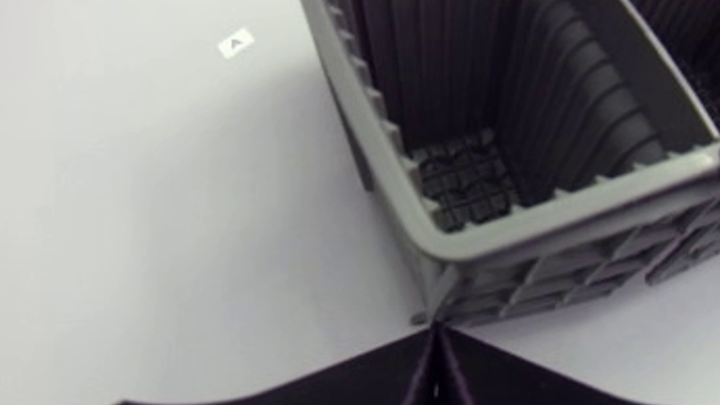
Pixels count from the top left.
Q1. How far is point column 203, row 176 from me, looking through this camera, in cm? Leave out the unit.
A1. 20.9

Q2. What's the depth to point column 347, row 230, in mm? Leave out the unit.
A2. 188

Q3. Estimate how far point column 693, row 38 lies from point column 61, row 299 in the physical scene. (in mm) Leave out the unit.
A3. 334

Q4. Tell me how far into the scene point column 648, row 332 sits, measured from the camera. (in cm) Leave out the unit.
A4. 15.2

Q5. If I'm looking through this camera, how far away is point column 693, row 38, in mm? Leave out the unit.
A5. 178

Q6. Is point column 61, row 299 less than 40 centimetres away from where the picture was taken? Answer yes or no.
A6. yes

